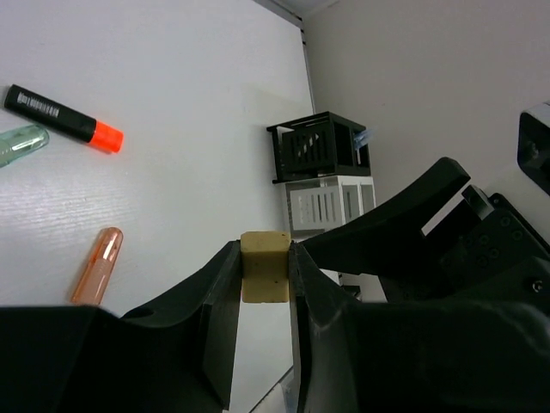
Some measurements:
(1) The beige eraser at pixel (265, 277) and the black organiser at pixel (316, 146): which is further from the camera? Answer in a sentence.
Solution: That's the black organiser.
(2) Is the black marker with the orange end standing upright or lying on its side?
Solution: Lying on its side
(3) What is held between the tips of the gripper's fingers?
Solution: A small tan block
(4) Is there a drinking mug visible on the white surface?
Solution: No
